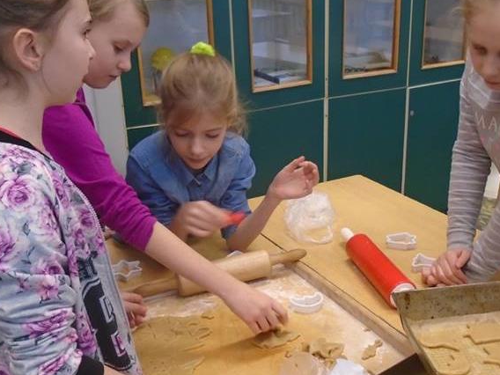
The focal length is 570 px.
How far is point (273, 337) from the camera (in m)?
0.89
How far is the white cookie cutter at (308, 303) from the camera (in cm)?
96.9
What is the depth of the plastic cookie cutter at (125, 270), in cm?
112.3
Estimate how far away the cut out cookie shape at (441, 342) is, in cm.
84.0
